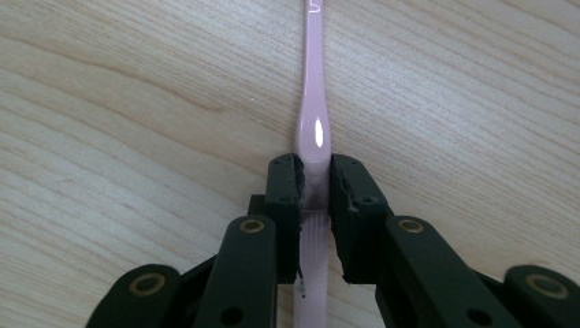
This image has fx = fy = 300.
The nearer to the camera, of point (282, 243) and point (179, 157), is point (282, 243).
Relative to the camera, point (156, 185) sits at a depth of 11.0 centimeters.
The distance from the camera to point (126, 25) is 10.1 centimeters.
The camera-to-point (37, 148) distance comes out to 10.8 centimeters.
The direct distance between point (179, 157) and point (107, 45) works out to 4.5 centimeters.
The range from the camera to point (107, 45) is 10.2 centimeters.
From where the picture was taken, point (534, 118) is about 10.6 centimeters away.
